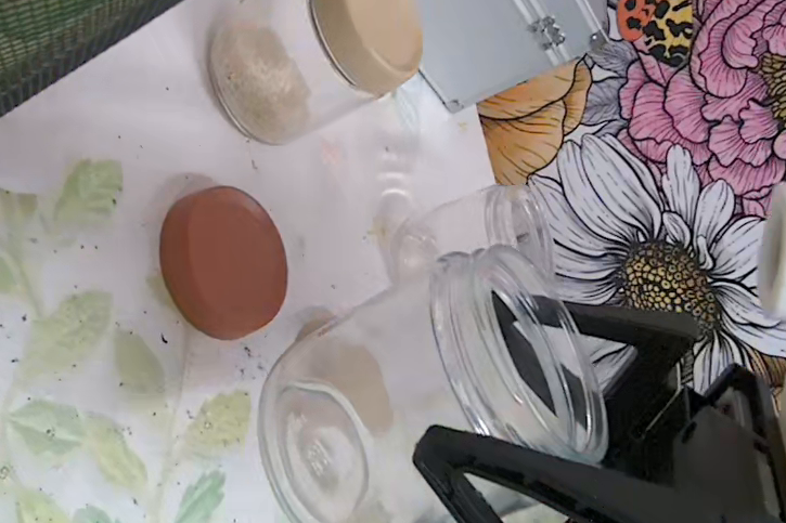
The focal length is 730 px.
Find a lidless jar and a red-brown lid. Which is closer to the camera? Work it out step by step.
Lidless jar: pixel (363, 436), depth ≈ 25.6 cm
Red-brown lid: pixel (221, 263), depth ≈ 40.6 cm
Depths: 25.6 < 40.6
Answer: lidless jar
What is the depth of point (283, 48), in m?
0.431
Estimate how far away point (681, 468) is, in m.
0.233
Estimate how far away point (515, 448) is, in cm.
21.8
